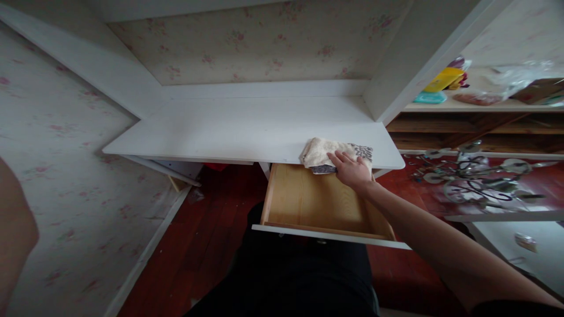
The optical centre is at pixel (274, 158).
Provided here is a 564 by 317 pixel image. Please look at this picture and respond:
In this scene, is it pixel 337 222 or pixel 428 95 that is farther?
pixel 428 95

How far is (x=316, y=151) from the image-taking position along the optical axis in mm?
445

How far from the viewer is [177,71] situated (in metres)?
0.735

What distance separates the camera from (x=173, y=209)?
3.967 feet

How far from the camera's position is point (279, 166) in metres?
0.660

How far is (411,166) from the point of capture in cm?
128.7

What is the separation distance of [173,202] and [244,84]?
1363 millimetres

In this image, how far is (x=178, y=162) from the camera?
3.406 ft

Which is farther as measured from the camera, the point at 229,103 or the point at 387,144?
the point at 229,103

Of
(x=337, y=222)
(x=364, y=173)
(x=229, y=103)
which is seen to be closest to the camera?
(x=364, y=173)

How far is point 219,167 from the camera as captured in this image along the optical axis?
134.5 cm

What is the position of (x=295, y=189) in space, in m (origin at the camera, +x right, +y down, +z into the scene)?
(0.089, 0.180, 0.589)

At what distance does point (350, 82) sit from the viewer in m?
0.704

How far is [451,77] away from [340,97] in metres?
0.705

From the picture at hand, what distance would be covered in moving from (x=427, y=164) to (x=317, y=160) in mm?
1575

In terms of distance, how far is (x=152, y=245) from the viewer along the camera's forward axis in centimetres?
105.1

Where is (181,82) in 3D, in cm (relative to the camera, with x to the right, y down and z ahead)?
(-54.6, -57.7, 79.4)

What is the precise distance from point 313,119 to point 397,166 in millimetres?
418

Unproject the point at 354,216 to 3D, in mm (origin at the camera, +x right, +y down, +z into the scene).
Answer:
(296, 287, 501)

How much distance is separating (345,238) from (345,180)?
19.2 cm

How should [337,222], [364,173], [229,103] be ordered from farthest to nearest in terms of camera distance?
[229,103] → [337,222] → [364,173]

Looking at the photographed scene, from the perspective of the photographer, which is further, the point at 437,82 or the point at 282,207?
the point at 437,82

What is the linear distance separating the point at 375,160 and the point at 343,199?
22.8 centimetres
